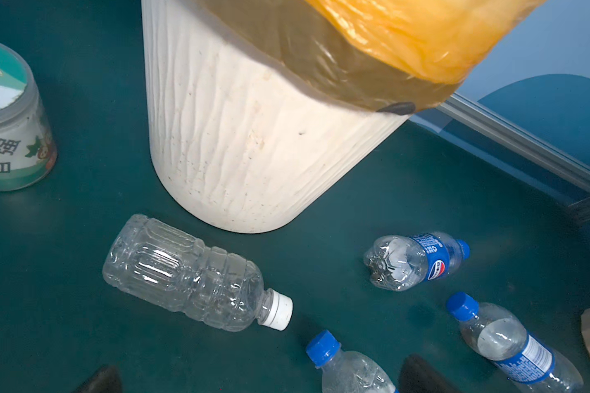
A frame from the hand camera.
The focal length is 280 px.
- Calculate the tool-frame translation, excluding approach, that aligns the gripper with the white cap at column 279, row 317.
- Right: 2.0 centimeters; down: 10.2 centimeters
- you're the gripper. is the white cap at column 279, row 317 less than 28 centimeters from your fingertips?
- Yes
